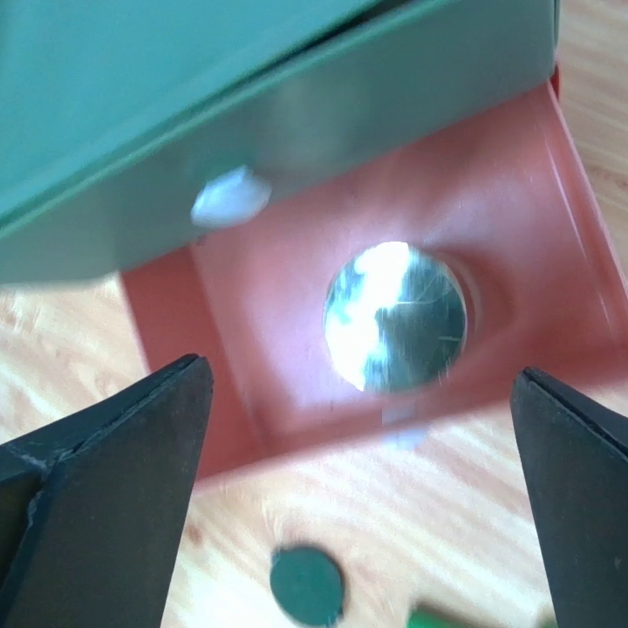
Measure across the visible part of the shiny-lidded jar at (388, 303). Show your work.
Physical size ≈ 5.4 cm
Edges: (370, 248), (416, 388)
Size in pixels = √((416 − 370)² + (388 − 248)²) = 147 px
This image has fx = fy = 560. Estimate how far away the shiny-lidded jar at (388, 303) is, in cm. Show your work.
Distance from the camera = focal length × physical size ÷ size in pixels = 560 × 5.4 ÷ 147 = 20.6 cm
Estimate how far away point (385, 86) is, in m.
0.133
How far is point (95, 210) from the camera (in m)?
0.147
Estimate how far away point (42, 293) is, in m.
0.439
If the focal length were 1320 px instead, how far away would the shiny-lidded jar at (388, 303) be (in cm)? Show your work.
Distance from the camera = focal length × physical size ÷ size in pixels = 1320 × 5.4 ÷ 147 = 48.5 cm
